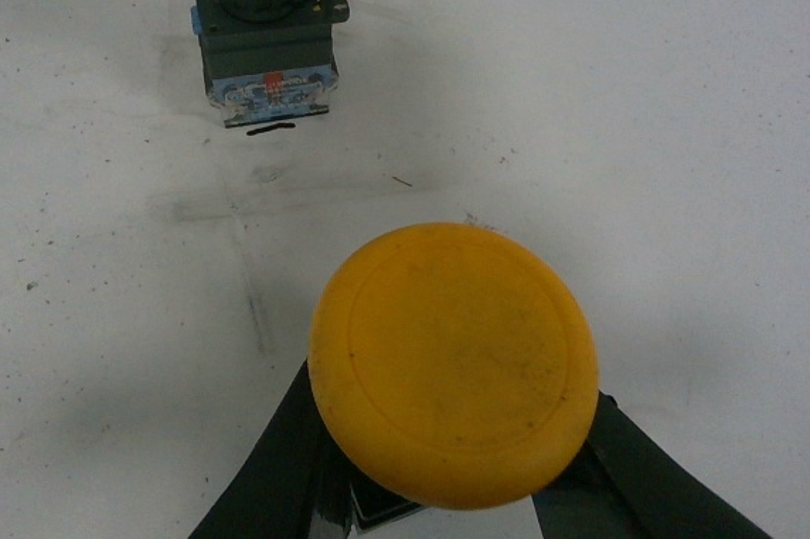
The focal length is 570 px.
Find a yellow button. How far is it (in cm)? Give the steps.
Pixel: (452, 354)
Edge pixels: (309, 366), (596, 366)
Apparent span = 596 - 309 = 287 px
Real span: about 3.6 cm
Depth = focal length * real span / apparent span = 570 * 3.6 / 287 = 7.1 cm
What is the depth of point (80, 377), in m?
0.139
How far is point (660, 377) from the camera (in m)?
0.150
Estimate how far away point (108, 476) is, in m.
0.131
